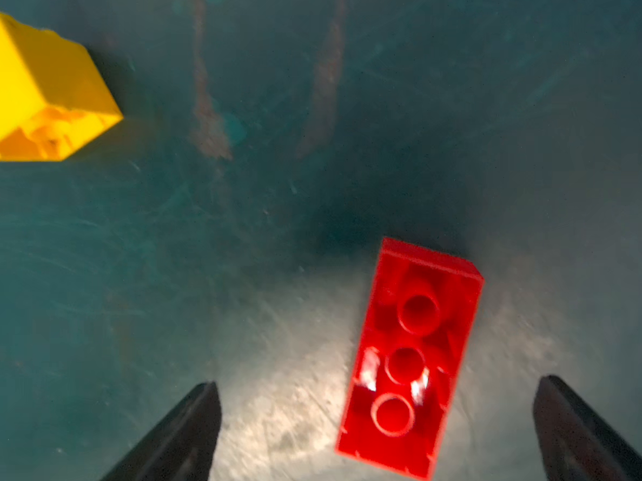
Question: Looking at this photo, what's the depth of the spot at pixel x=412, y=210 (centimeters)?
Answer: 12.7 centimeters

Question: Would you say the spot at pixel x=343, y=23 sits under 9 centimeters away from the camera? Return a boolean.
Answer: false

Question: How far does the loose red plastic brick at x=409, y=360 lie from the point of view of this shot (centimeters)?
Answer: 11.8 centimeters

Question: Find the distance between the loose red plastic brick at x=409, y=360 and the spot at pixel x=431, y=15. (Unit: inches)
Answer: 4.2 inches

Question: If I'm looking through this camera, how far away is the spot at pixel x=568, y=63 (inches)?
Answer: 4.2 inches

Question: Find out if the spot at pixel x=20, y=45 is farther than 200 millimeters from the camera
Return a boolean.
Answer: false

